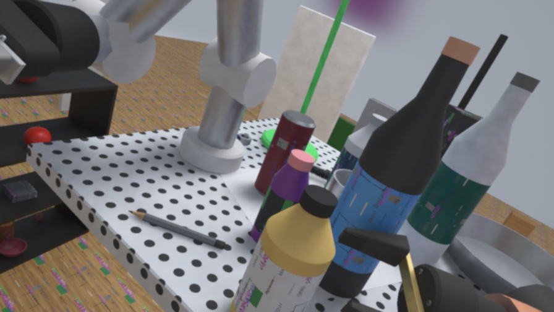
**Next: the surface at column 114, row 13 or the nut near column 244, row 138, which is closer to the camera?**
Of the surface at column 114, row 13 and the nut near column 244, row 138, the shallower in depth is the surface at column 114, row 13.

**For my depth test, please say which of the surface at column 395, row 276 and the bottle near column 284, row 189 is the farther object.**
Of the surface at column 395, row 276 and the bottle near column 284, row 189, the more remote from the camera is the surface at column 395, row 276.

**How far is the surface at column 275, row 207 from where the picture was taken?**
The distance from the camera to the surface at column 275, row 207 is 17.2 inches.

